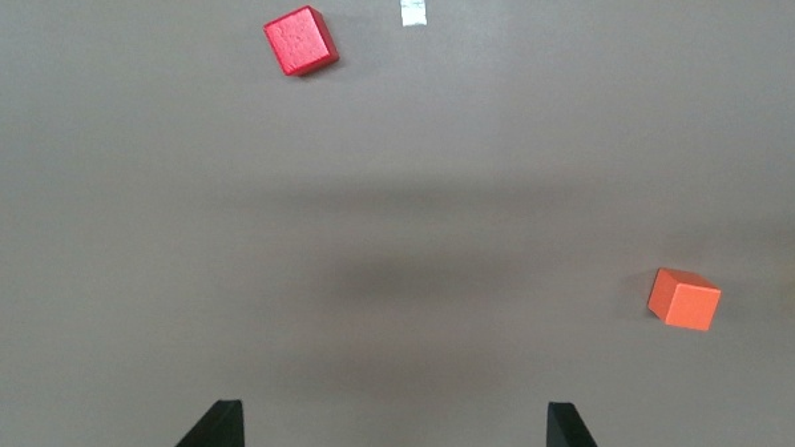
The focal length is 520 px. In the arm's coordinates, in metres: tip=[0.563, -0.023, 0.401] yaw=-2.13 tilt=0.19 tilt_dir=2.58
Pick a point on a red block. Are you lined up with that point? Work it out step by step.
Red block: pixel (299, 36)
Going straight down, the gripper lands at: (420, 173)
Error right in the image ≈ -0.109 m
Error up in the image ≈ 0.140 m
Image right, in the arm's axes = (cos(yaw), sin(yaw)) = (cos(-2.13), sin(-2.13)) = (-0.531, -0.848)
Image up, in the arm's axes = (-sin(yaw), cos(yaw)) = (0.848, -0.531)
Move = error right × image right + error up × image up = -0.109 × (-0.531, -0.848) + 0.140 × (0.848, -0.531) = (0.177, 0.018) m
Target = tip + move = (0.563, -0.023) + (0.177, 0.018) = (0.740, -0.005) m
Distance to move = √(0.177² + 0.018²) = 0.178 m
Lined up (within 0.02 m)? 0.178 ≥ 0.02, so no
